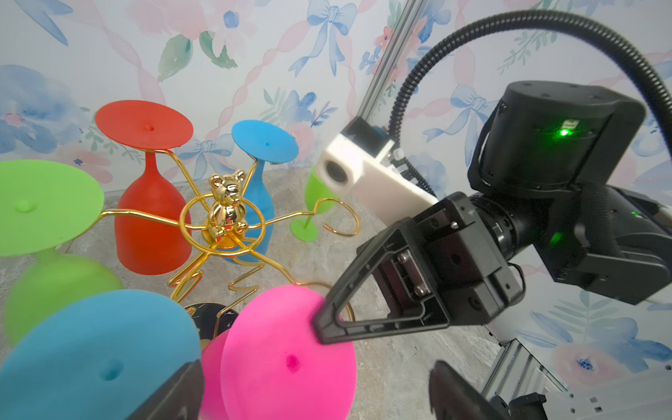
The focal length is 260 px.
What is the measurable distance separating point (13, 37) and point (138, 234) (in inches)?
13.17

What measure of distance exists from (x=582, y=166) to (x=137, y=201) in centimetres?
37.6

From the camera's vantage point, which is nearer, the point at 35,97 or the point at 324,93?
the point at 35,97

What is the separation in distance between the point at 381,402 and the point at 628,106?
478mm

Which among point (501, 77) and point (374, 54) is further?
point (374, 54)

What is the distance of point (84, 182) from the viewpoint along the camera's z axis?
0.554ft

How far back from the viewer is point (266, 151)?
28.4 cm

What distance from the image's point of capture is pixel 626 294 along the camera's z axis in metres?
0.20

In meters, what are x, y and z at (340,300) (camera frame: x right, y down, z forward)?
(0.002, 0.051, 0.157)

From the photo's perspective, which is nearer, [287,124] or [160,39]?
[160,39]

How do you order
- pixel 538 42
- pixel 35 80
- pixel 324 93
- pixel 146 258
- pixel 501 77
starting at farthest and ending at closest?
1. pixel 324 93
2. pixel 501 77
3. pixel 538 42
4. pixel 35 80
5. pixel 146 258

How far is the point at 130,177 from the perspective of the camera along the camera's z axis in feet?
1.79

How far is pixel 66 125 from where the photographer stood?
1.391 feet

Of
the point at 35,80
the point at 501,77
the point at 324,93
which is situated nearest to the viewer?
the point at 35,80

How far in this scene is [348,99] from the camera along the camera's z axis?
84.5cm

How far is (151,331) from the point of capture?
12.7 centimetres

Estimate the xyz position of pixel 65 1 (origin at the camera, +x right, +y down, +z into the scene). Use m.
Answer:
(-0.372, -0.268, 0.350)

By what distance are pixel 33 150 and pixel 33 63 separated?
0.14 meters

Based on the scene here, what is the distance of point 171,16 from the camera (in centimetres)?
43.8

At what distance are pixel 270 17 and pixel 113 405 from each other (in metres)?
0.63

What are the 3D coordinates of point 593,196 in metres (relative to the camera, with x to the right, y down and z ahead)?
(0.173, -0.008, 0.195)

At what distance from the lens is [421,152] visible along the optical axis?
32.23 inches

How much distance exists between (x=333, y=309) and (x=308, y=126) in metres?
0.72
